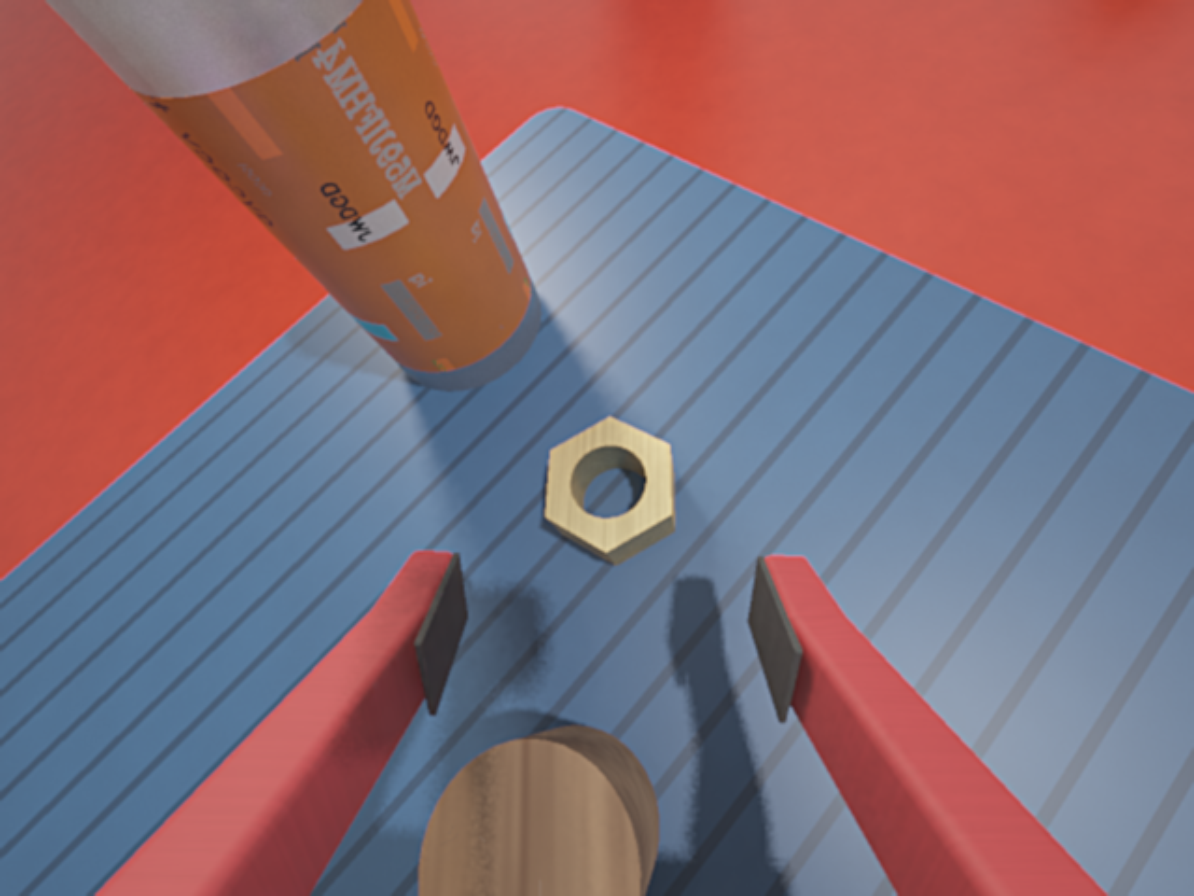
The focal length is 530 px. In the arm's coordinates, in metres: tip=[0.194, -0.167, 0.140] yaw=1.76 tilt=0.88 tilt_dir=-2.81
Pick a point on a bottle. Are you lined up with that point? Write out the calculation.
Bottle: pixel (340, 163)
Spot straight below the gripper: (637, 616)
Gap right in the picture ≈ -0.056 m
Gap up in the picture ≈ 0.091 m
Picture right, in the arm's axes = (cos(yaw), sin(yaw)) = (cos(1.76), sin(1.76)) = (-0.188, 0.982)
Picture up, in the arm's axes = (-sin(yaw), cos(yaw)) = (-0.982, -0.188)
Move = gap right × picture right + gap up × picture up = -0.056 × (-0.188, 0.982) + 0.091 × (-0.982, -0.188) = (-0.079, -0.072) m
Goal = tip + move = (0.194, -0.167) + (-0.079, -0.072) = (0.115, -0.239) m
Distance to move = √((-0.079)² + (-0.072)²) = 0.107 m
Lined up (within 0.02 m)? 0.107 ≥ 0.02, so no
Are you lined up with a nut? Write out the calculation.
Nut: pixel (603, 458)
Spot straight below the gripper: (637, 616)
Gap right in the picture ≈ -0.009 m
Gap up in the picture ≈ 0.050 m
Picture right, in the arm's axes = (cos(yaw), sin(yaw)) = (cos(1.76), sin(1.76)) = (-0.188, 0.982)
Picture up, in the arm's axes = (-sin(yaw), cos(yaw)) = (-0.982, -0.188)
Move = gap right × picture right + gap up × picture up = -0.009 × (-0.188, 0.982) + 0.050 × (-0.982, -0.188) = (-0.047, -0.018) m
Goal = tip + move = (0.194, -0.167) + (-0.047, -0.018) = (0.147, -0.185) m
Distance to move = √((-0.047)² + (-0.018)²) = 0.050 m
Lined up (within 0.02 m)? 0.050 ≥ 0.02, so no
